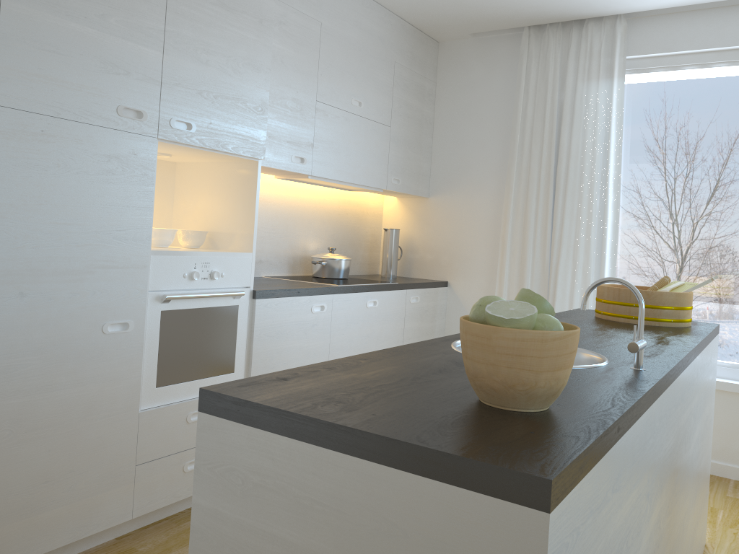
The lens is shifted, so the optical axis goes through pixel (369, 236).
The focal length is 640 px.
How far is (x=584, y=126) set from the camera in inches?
160

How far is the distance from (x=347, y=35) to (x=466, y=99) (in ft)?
3.89

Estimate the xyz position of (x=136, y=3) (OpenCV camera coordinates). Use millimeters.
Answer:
(-847, -845, 2317)

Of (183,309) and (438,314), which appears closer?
(183,309)

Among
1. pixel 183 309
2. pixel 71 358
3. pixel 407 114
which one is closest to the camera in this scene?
pixel 71 358

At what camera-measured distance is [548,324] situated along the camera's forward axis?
107cm

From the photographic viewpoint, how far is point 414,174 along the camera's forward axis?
4.52 metres

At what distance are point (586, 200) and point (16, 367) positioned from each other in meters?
3.24

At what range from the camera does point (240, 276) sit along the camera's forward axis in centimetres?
287

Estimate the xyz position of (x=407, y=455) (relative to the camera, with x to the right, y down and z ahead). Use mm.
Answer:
(51, 295, 859)

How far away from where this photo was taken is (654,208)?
396 cm

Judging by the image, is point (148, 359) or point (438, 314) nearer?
point (148, 359)

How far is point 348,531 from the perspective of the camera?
2.97ft

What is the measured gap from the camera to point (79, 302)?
2.19 m

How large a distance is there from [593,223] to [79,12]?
3071 millimetres

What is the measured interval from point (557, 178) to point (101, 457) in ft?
10.0

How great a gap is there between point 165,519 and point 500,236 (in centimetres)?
269

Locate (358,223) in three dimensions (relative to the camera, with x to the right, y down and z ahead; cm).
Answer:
(-8, -9, 465)

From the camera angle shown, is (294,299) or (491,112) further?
(491,112)

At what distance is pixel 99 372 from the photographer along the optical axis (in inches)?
89.4

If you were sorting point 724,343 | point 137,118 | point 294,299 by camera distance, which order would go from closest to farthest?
point 137,118 → point 294,299 → point 724,343

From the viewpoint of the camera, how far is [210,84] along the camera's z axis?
2633mm

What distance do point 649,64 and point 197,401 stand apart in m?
3.30
